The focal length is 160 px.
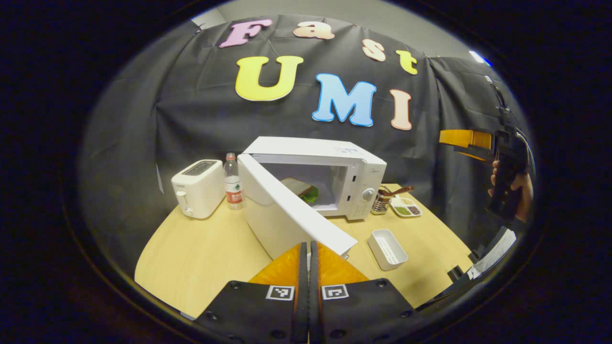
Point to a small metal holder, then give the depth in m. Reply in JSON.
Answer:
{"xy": [381, 202], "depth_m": 0.580}

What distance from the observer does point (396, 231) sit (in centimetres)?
49.5

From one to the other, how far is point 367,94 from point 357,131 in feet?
0.87

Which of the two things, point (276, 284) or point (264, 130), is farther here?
point (264, 130)

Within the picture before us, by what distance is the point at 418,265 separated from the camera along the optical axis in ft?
1.02

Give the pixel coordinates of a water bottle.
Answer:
(233, 181)

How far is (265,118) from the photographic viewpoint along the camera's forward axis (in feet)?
2.24

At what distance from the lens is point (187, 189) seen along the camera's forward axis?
1.252ft

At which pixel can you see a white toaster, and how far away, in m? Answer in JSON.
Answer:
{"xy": [197, 187], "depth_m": 0.400}

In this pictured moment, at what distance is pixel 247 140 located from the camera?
2.292ft

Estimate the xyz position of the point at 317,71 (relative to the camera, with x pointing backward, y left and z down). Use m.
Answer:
(-0.630, -0.057, -0.626)

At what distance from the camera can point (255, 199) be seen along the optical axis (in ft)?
0.92

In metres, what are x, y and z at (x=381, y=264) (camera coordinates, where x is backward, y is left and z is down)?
(-0.334, -0.216, 0.294)

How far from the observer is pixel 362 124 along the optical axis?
78.2 centimetres

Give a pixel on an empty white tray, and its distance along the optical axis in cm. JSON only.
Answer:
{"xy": [387, 248], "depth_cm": 40.1}

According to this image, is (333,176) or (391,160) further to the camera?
(391,160)

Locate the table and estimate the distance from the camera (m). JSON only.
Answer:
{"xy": [191, 257], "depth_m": 0.282}

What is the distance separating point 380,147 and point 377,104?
0.984 ft

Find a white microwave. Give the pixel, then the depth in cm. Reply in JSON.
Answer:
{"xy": [330, 157], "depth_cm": 43.5}

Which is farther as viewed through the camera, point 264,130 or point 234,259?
point 264,130

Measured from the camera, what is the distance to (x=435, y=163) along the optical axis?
87.0cm

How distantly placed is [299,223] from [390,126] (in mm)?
922

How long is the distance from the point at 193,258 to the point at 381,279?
477 millimetres
